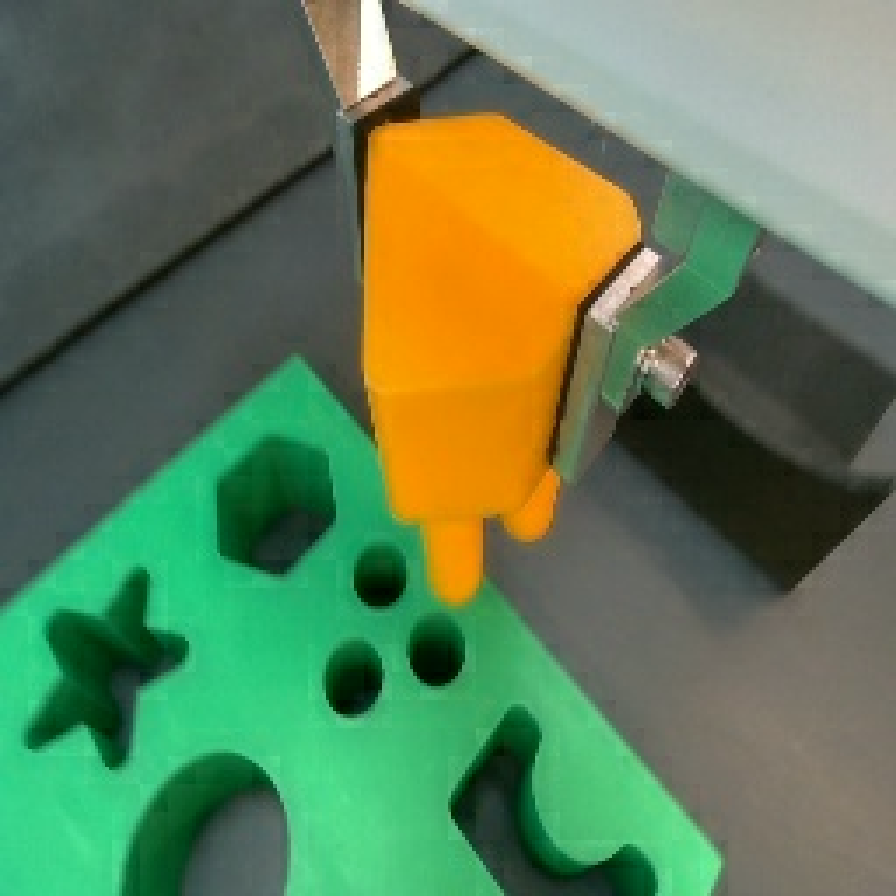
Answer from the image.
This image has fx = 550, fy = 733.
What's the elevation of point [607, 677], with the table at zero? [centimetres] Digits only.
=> 0.0
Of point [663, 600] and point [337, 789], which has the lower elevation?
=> point [663, 600]
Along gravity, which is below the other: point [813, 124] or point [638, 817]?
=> point [638, 817]
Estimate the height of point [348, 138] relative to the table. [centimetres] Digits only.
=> 17.2
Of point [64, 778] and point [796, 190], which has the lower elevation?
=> point [64, 778]
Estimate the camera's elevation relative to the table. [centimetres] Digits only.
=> 25.1
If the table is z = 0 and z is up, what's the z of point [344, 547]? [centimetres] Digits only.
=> 5.0
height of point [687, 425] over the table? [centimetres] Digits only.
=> 3.7
